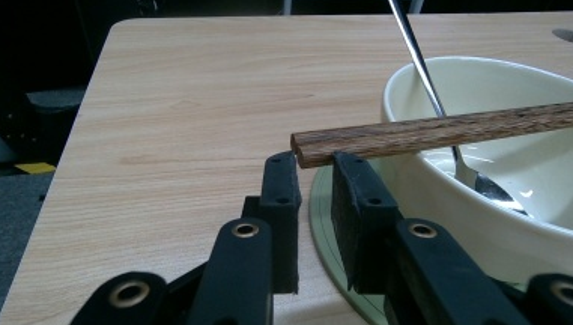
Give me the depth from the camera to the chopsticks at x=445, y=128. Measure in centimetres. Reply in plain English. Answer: Measured from the camera, the chopsticks at x=445, y=128 are 11.0 cm away.
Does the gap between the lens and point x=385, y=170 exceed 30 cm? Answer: no
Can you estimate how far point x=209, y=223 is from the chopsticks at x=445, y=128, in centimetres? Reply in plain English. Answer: The real-world distance between the chopsticks at x=445, y=128 and point x=209, y=223 is approximately 12.2 cm.
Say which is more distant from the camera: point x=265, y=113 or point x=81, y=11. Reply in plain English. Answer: Of point x=265, y=113 and point x=81, y=11, the one farther from the camera is point x=81, y=11.
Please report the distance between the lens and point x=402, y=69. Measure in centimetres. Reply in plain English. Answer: Looking through the camera, point x=402, y=69 is about 16.4 cm away.
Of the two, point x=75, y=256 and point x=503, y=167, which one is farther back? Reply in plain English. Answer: Of point x=75, y=256 and point x=503, y=167, the one with the larger depth is point x=503, y=167.
